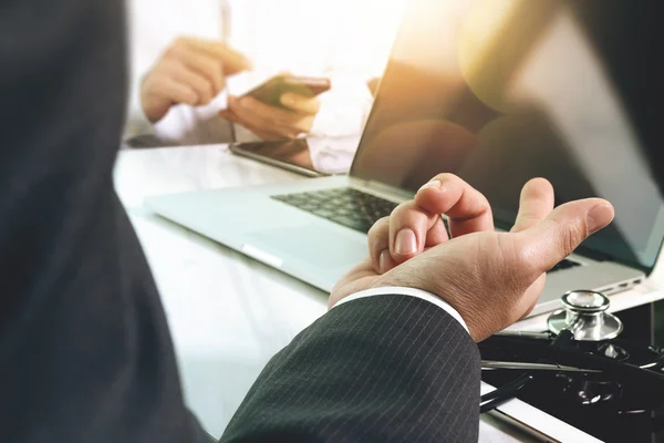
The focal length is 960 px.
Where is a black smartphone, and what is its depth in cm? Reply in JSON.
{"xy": [289, 85], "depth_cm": 112.8}
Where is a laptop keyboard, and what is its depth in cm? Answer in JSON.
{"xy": [356, 209], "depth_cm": 78.0}
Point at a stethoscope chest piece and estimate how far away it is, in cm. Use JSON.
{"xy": [585, 317], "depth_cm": 58.7}
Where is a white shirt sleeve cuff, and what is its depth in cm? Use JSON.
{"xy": [407, 294], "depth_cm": 53.9}
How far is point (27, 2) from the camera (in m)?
0.395
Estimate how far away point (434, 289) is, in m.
0.550
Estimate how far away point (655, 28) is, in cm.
67.9
